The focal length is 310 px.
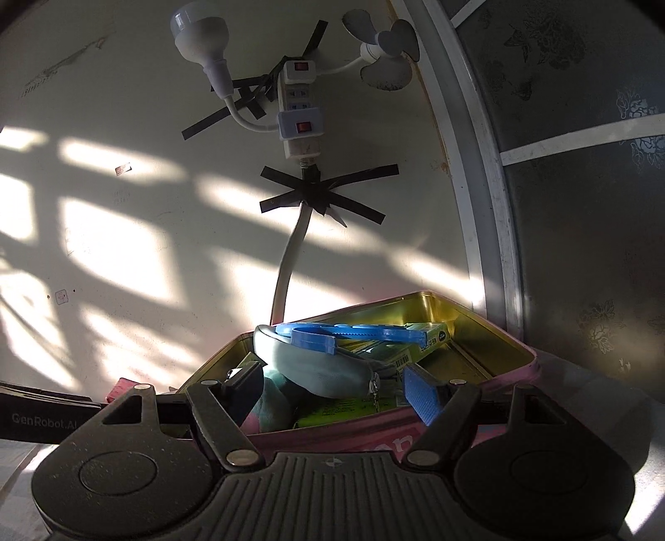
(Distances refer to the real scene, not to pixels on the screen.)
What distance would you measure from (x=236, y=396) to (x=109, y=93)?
1.992 ft

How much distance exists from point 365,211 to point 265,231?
162 millimetres

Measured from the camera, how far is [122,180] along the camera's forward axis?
1.295 feet

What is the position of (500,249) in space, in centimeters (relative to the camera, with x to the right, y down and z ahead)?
(28.5, -7.9, 48.6)

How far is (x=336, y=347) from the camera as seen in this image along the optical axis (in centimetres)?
23.1

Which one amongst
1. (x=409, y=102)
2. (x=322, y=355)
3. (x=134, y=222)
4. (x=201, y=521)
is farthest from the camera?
(x=409, y=102)

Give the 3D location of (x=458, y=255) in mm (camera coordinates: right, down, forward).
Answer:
(220, -72, 530)

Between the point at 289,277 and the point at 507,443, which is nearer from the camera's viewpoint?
the point at 507,443

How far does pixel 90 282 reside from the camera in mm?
408

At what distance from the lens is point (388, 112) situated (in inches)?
18.36

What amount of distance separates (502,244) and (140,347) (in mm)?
647

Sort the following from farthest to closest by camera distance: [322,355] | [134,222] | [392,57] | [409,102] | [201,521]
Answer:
[409,102] → [134,222] → [392,57] → [322,355] → [201,521]

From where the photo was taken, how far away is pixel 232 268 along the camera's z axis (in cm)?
45.7

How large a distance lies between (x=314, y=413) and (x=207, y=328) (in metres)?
0.283

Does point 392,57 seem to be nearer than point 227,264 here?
Yes

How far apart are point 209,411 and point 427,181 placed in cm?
51.7

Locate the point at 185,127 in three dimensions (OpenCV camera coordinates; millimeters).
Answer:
(-246, -272, 404)

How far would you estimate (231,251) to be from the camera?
453mm

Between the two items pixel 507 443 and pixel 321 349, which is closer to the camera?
pixel 507 443

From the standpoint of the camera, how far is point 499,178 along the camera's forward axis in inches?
17.07

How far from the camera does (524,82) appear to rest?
0.307 meters

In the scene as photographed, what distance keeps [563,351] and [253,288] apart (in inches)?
20.07

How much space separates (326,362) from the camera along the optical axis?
229 mm
